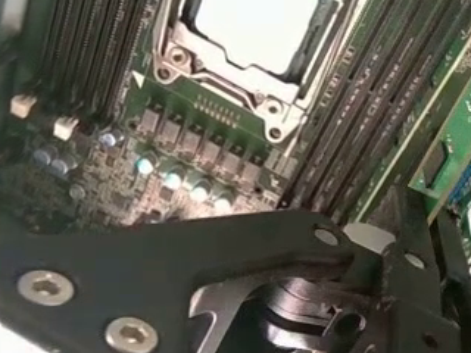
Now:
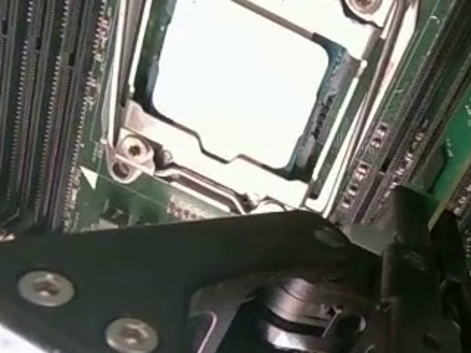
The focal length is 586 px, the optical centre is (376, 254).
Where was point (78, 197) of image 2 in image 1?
[127, 95]
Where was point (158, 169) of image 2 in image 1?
[192, 73]
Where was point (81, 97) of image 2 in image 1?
[139, 19]
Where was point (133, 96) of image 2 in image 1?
[180, 18]
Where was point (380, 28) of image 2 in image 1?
out of view
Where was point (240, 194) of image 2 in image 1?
[250, 93]
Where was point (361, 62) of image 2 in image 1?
[339, 3]
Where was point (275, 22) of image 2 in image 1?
out of view
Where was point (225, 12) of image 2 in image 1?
out of view
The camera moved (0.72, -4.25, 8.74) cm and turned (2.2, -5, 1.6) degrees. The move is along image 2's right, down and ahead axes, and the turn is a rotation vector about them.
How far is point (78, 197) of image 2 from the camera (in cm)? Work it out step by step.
Match in image 1: (127, 95)
Lens distortion: small
Without the rotation = (127, 95) rotated by (-2.2, 5, -1.6) degrees = (184, 130)
Parallax in x = 184 - 78 = 106 px
Pixels from centre = 184 - 376 = -192 px
Depth = (focal length * move right - pixels from centre * move ahead) / parallax = (586 * 0.72 - (-192) * 8.74) / 106 = (421.92 - (-1678.08)) / 106 = 2100 / 106 = 19.8 cm
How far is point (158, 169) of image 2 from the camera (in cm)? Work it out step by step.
Match in image 1: (192, 73)
Lens distortion: small
Without the rotation = (192, 73) rotated by (-2.2, 5, -1.6) degrees = (244, 106)
Parallax in x = 244 - 158 = 86 px
Pixels from centre = 244 - 376 = -132 px
Depth = (focal length * move right - pixels from centre * move ahead) / parallax = (586 * 0.72 - (-132) * 8.74) / 86 = (421.92 - (-1153.68)) / 86 = 1575.6 / 86 = 18.3 cm
